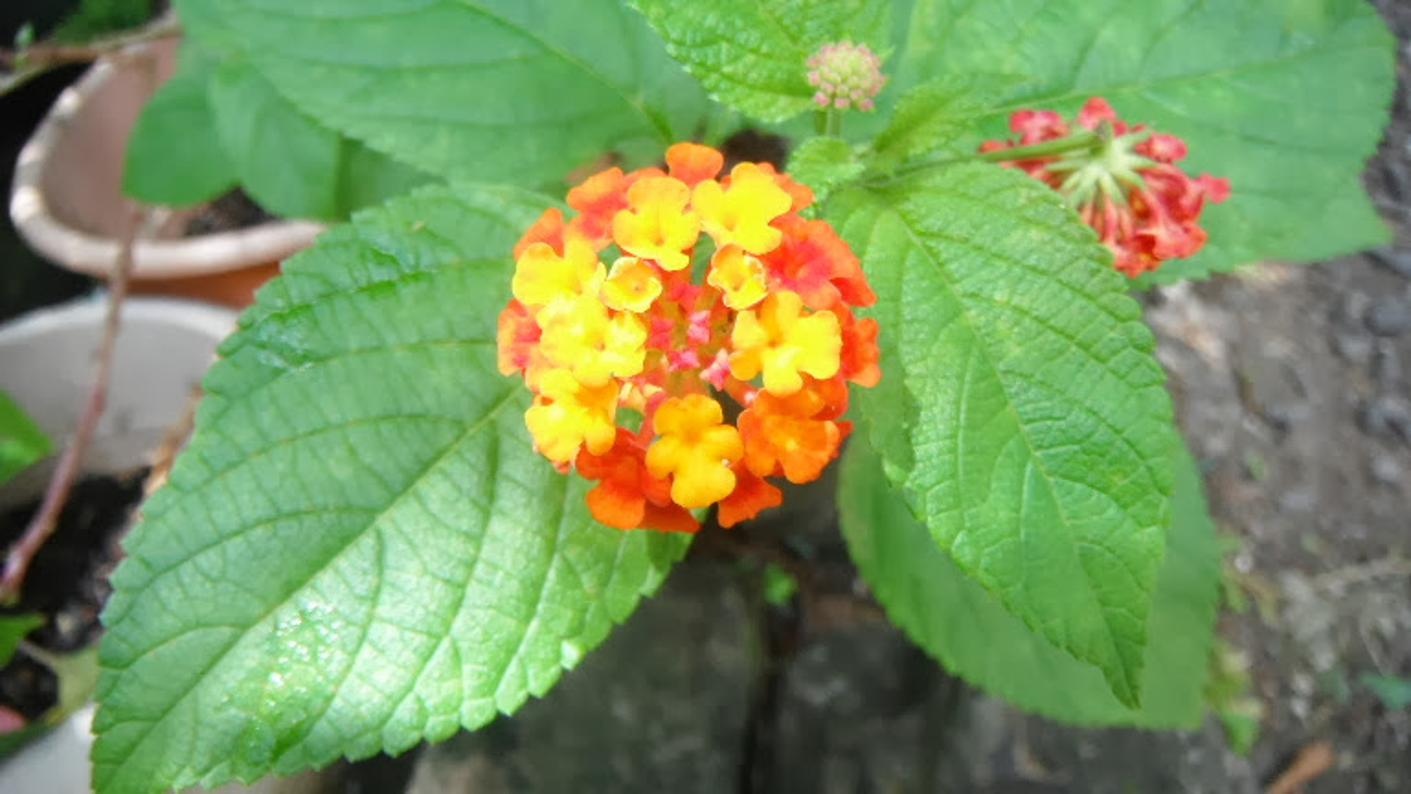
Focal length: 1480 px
Find the distance between the plant stem seen at column 998, row 155 and the camera. Answer in cm. Just the number.
15.8
Where along the depth axis is the large green leaf seen at column 1020, row 403, counting from the camera, in cm? Just the number.
14.0
Work out whether pixel column 1255, row 116 or the yellow lantana flower seen at column 695, row 451 is the more distant one.
pixel column 1255, row 116
How far off is pixel column 1002, row 324 from whoever took this picture, in cm? Just the number.
14.2
I want to know how far the clustered florets seen at column 686, row 339 is from the camera. Answer in cm. Just the number.
13.9
